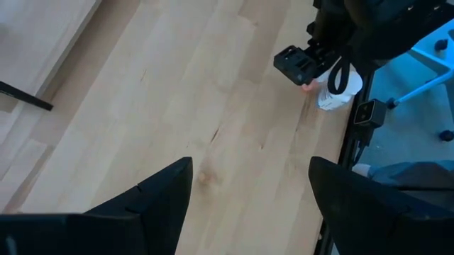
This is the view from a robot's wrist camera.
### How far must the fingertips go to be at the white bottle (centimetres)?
36

